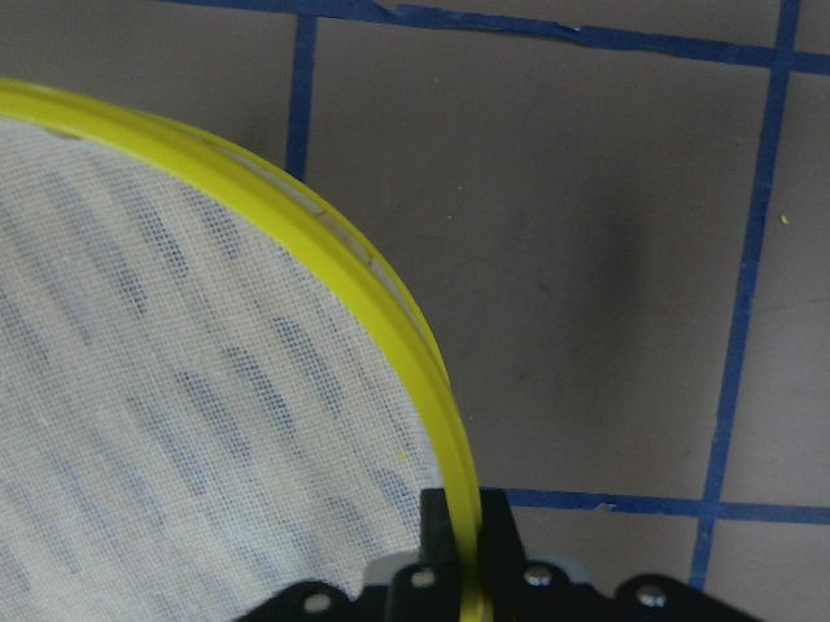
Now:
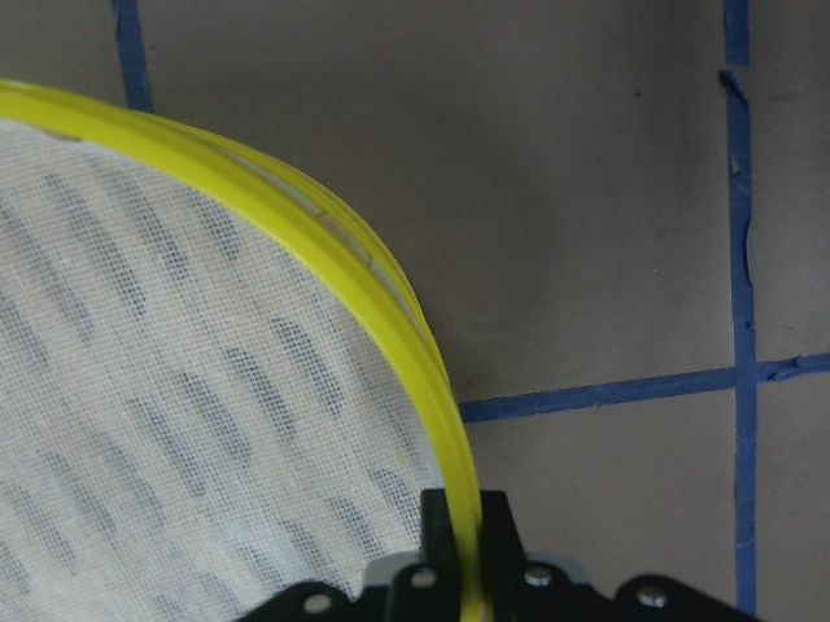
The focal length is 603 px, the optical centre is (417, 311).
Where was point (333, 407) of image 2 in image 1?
moved
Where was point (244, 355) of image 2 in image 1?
moved
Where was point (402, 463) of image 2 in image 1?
moved
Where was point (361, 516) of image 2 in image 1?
moved
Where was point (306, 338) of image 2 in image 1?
moved
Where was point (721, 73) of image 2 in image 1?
hidden
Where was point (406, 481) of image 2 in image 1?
moved
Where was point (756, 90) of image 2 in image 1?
hidden
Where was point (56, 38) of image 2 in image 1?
out of view
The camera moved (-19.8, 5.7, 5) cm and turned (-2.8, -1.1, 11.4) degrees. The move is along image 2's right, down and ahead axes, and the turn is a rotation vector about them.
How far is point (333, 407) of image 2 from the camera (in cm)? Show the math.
Match in image 1: it moved, so can't triangulate
Depth ~ 16.6 cm
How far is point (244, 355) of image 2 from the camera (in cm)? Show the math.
Match in image 1: it moved, so can't triangulate
Depth ~ 16.3 cm
